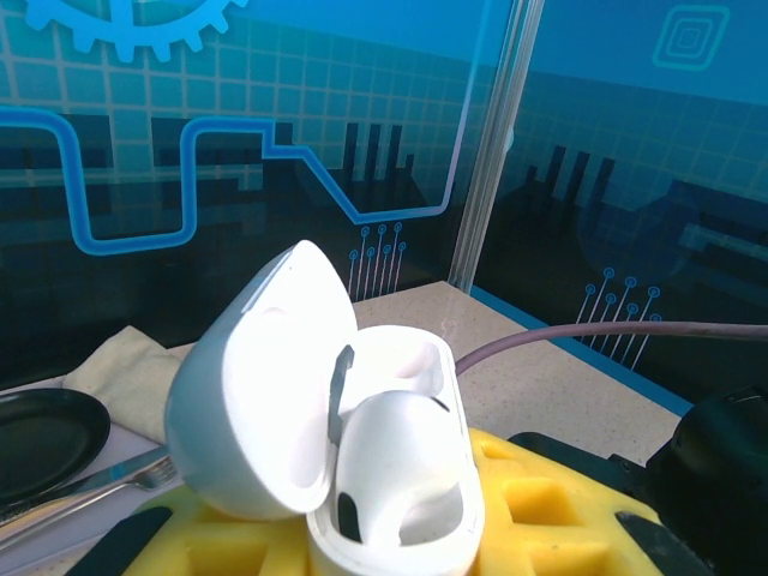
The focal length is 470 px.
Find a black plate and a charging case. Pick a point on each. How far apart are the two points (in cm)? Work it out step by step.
Black plate: pixel (54, 429), depth ≈ 45.1 cm
Charging case: pixel (249, 426), depth ≈ 5.5 cm
Offset in the image plane ≈ 32.9 cm
Depth offset = 45.1 − 5.5 = 39.6 cm
Straight-line distance = √(offset in the image plane² + depth offset²) = √(32.9² + 39.6²) = 51.5 cm
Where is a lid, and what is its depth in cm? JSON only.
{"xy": [289, 336], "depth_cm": 7.1}
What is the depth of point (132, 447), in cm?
45.7
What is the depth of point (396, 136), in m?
0.730
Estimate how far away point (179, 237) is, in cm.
57.0
